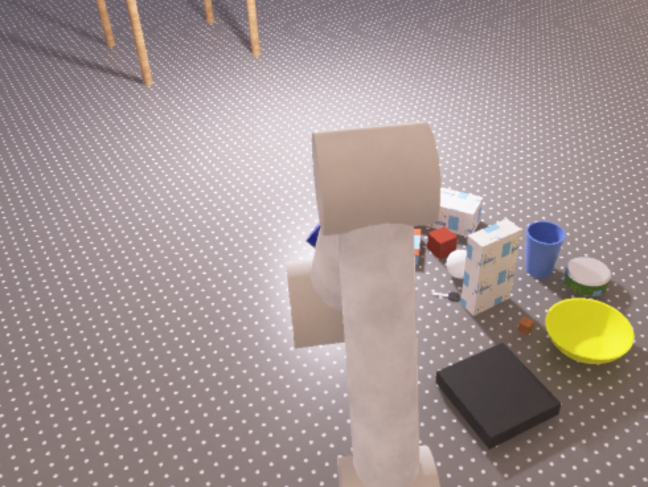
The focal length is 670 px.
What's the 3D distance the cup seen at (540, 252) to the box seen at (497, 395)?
34 centimetres
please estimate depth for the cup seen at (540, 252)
129 centimetres
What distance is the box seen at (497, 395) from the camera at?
109 centimetres
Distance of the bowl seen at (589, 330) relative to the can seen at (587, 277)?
12 centimetres
